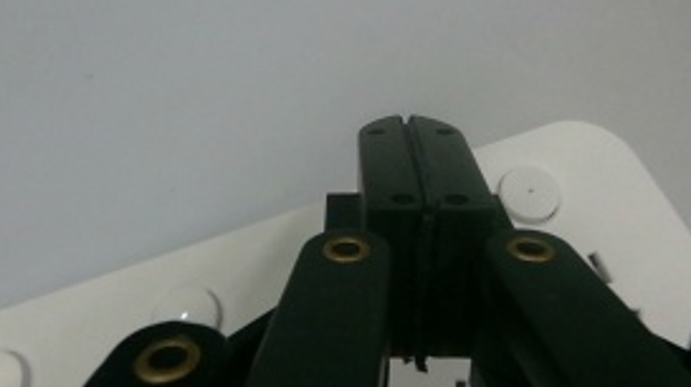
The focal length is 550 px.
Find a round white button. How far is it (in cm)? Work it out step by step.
Position in the image: (530, 190)
Endpoints: (508, 172), (551, 215)
Span in pixels = √((551 - 508)² + (215 - 172)²) = 61 px
True span ≈ 1.5 cm
Distance from the camera = focal length · true span / span in pixels = 550 · 1.5 / 61 = 13.5 cm
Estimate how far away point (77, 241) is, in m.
0.166
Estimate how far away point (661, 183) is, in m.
0.171
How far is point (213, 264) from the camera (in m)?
0.130
